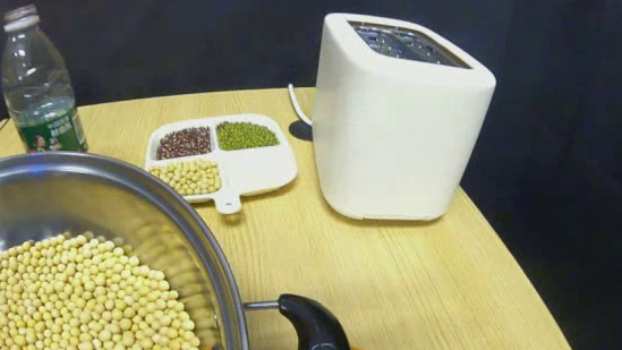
distance between the surface at (546, 60) and the table at (451, 310) - 656 mm
shallower of the table at (451, 310) and the surface at (546, 60) - the table at (451, 310)
the surface at (406, 1) depth (from camera) - 586 mm
far object the surface at (382, 178) vs the surface at (554, 254) - the surface at (554, 254)
